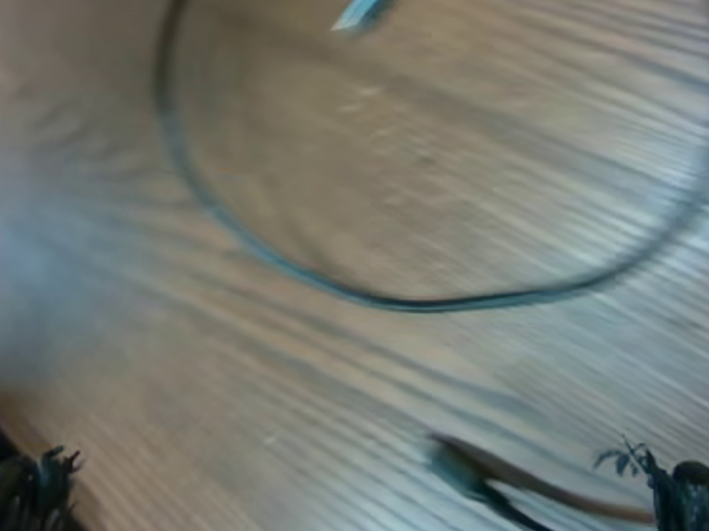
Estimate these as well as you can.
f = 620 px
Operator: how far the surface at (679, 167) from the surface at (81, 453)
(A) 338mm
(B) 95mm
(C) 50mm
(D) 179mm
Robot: A
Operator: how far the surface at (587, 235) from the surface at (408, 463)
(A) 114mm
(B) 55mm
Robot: A
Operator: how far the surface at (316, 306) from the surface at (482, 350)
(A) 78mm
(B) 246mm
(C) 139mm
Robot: A
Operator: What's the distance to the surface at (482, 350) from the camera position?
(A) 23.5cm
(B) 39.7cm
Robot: A
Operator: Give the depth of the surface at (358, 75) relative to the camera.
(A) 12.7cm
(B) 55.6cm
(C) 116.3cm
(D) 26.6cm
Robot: D
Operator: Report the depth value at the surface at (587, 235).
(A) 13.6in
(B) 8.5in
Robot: B
